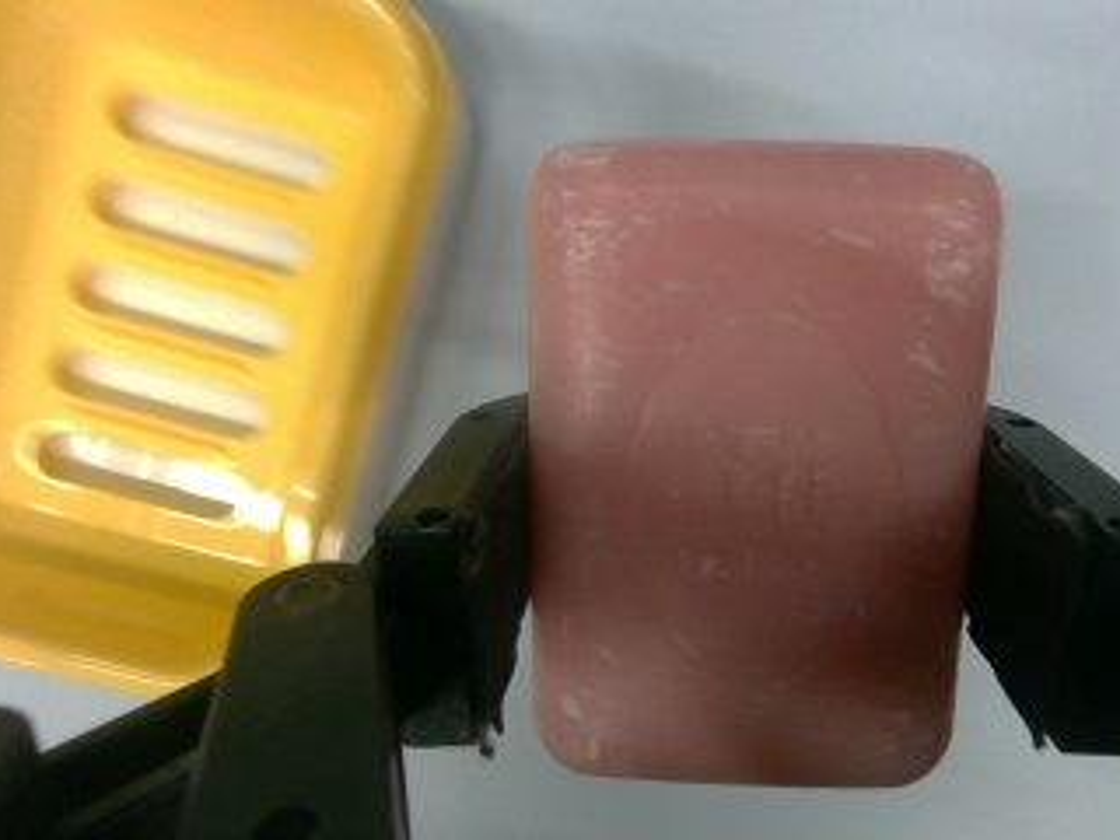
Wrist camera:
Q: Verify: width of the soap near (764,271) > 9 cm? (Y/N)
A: N
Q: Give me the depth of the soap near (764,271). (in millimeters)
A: Looks like 72 mm.
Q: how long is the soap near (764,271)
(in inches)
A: My estimate is 2.6 in.
